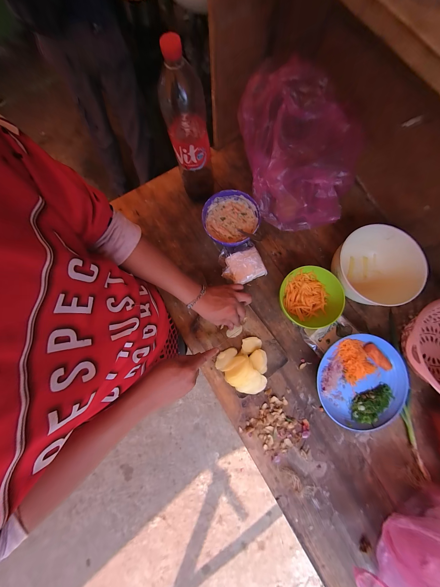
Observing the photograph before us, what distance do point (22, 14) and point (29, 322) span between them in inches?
38.11

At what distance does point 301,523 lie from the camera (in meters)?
0.437

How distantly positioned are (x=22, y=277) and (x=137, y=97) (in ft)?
3.092

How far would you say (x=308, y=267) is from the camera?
473 mm

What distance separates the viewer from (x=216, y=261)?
55.9 centimetres

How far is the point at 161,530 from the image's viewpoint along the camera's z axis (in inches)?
41.95

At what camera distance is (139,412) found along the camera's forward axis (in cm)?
34.2

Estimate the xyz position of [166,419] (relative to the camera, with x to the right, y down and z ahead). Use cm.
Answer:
(-33.7, 79.3, 119.3)

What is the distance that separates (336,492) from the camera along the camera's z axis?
44.1 cm

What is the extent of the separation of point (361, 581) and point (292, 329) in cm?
44.6

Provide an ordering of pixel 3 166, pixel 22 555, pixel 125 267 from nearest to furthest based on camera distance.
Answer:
pixel 3 166
pixel 125 267
pixel 22 555

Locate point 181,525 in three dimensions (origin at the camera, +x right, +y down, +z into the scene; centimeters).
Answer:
(-22.0, 131.4, 107.3)

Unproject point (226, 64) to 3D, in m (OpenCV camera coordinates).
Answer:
(0.015, -0.542, 0.449)

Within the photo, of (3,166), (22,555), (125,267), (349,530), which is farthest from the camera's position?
(22,555)

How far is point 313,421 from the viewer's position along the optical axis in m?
0.476

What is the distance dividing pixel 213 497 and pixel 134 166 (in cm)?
198.3

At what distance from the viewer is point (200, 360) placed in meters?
0.407

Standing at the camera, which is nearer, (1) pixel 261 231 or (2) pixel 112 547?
(1) pixel 261 231

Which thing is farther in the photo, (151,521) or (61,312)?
(151,521)

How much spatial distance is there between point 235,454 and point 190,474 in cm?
29.2

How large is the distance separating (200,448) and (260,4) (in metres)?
1.695

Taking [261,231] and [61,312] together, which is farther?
[261,231]

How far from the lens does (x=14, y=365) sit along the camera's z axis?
0.160 metres
